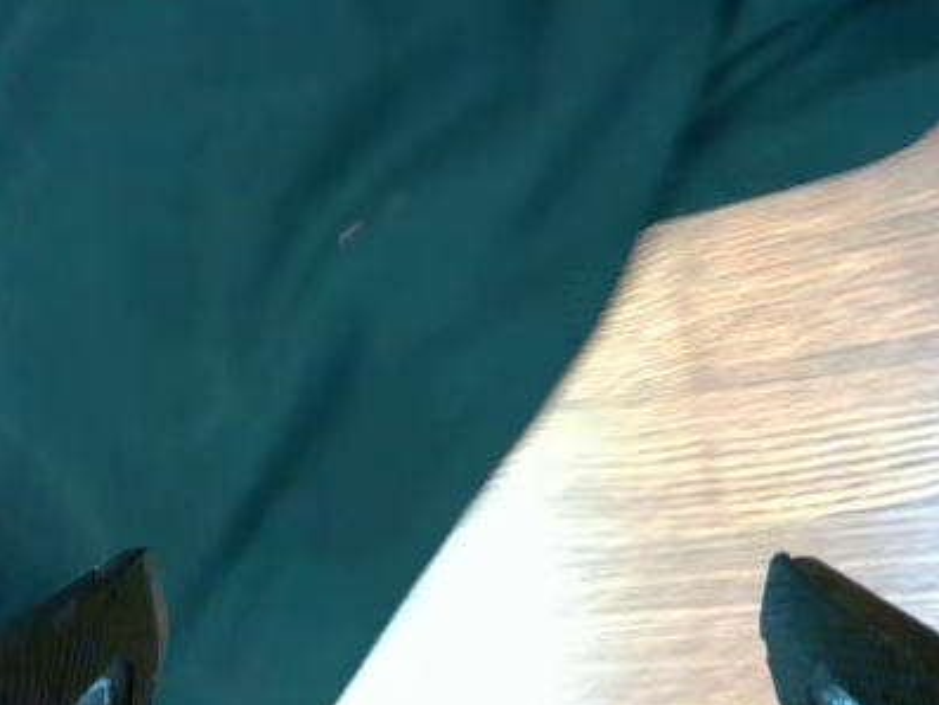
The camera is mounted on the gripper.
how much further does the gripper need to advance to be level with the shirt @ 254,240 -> 7.5in
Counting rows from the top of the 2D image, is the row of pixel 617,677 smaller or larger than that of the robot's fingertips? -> larger
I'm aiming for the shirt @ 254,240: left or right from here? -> left
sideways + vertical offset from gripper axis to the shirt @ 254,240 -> left 3.3in; down 0.9in
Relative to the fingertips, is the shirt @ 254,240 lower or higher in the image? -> higher
